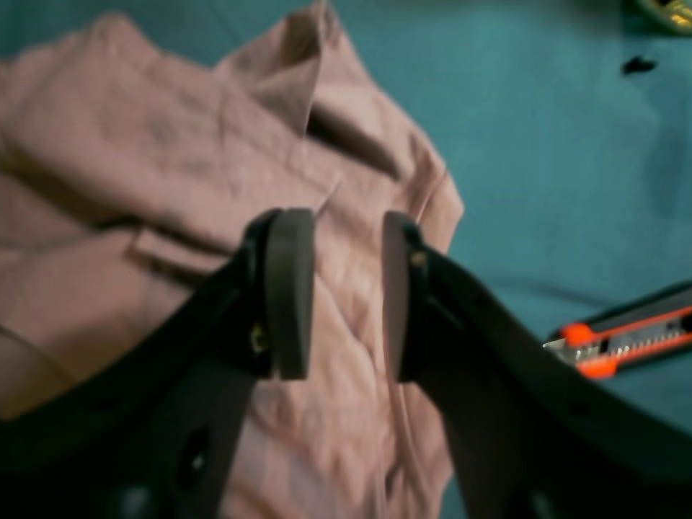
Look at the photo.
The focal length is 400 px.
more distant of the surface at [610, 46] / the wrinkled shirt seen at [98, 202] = the surface at [610, 46]
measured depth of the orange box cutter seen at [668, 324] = 226 millimeters
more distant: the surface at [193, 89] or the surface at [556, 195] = the surface at [556, 195]
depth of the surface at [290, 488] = 208 millimeters
